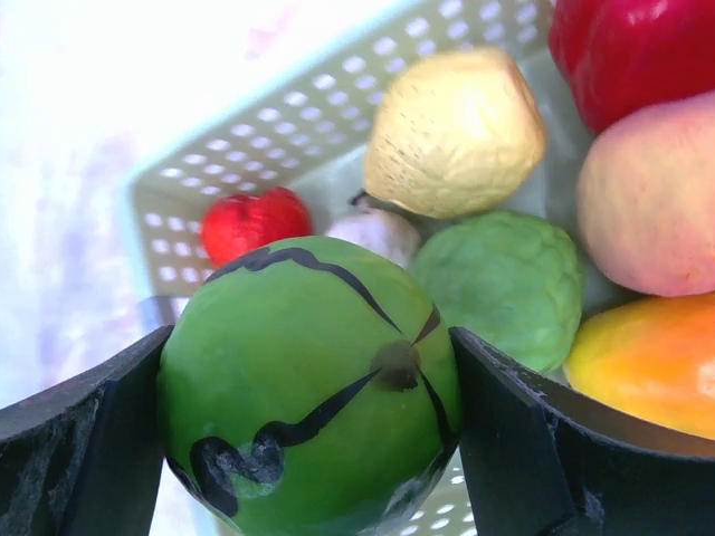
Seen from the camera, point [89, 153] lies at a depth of 0.36 m.
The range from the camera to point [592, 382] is 0.19 m.
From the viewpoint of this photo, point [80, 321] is 0.35 m away.
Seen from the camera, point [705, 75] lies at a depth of 0.17 m.
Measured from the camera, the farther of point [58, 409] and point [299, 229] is point [299, 229].
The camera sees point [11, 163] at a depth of 0.39 m.
